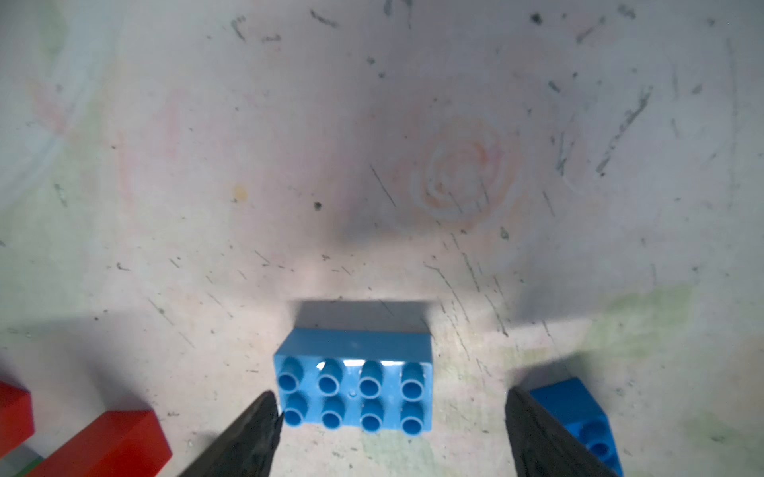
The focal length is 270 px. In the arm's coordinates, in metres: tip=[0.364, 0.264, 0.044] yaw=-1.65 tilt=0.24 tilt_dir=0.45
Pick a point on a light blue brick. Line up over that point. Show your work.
Light blue brick: at (353, 359)
Going straight down, the gripper lands at: (390, 383)
Offset right in the image ≈ -0.015 m
Offset up in the image ≈ 0.007 m
Image right, in the arm's axes = (cos(yaw), sin(yaw)) = (cos(-1.65), sin(-1.65)) = (-0.079, -0.997)
Image up, in the arm's axes = (-sin(yaw), cos(yaw)) = (0.997, -0.079)
Move = offset right * image right + offset up * image up = -0.015 * (-0.079, -0.997) + 0.007 * (0.997, -0.079) = (0.008, 0.014) m
New position = tip + move = (0.364, 0.264) + (0.008, 0.014) = (0.372, 0.278) m
Distance to move = sqrt(0.008^2 + 0.014^2) = 0.016 m
Lined up already (within 0.02 m)? 0.016 < 0.02, so yes
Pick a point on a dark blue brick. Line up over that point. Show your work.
Dark blue brick: at (579, 409)
Going straight down, the gripper lands at: (390, 383)
Offset right in the image ≈ 0.074 m
Offset up in the image ≈ -0.012 m
Image right, in the arm's axes = (cos(yaw), sin(yaw)) = (cos(-1.65), sin(-1.65)) = (-0.079, -0.997)
Image up, in the arm's axes = (-sin(yaw), cos(yaw)) = (0.997, -0.079)
Move = offset right * image right + offset up * image up = 0.074 * (-0.079, -0.997) + (-0.012) * (0.997, -0.079) = (-0.018, -0.073) m
New position = tip + move = (0.364, 0.264) + (-0.018, -0.073) = (0.346, 0.191) m
Distance to move = sqrt((-0.018)^2 + (-0.073)^2) = 0.075 m
Lined up already (within 0.02 m)? 0.075 >= 0.02, so no
